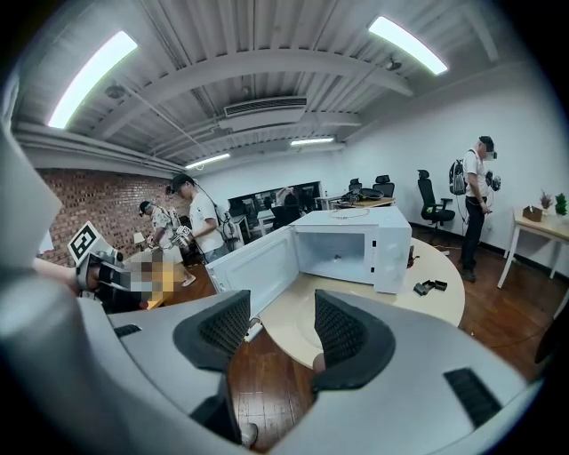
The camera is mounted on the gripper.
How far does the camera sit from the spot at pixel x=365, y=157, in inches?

About 124.0 in

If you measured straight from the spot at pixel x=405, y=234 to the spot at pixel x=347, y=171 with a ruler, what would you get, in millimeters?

About 4650 mm

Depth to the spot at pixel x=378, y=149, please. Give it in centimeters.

About 264.9 cm

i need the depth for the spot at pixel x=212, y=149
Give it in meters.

About 3.476 m

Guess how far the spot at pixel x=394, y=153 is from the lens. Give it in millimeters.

About 2259 mm

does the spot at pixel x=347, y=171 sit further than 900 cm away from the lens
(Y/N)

N

